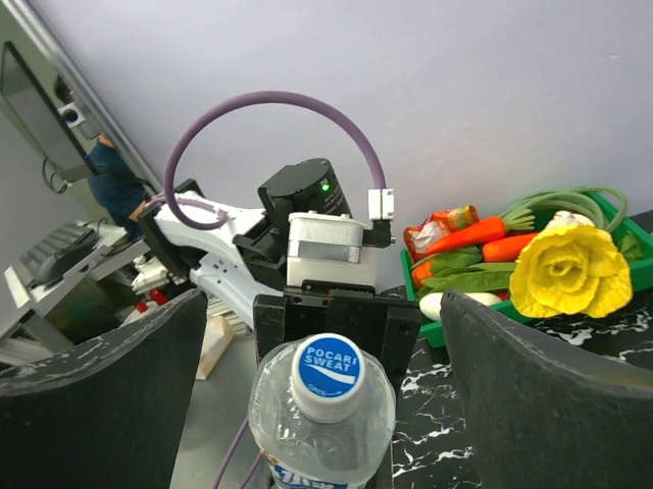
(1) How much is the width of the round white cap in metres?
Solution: 0.028
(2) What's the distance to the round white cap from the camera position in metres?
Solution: 0.157
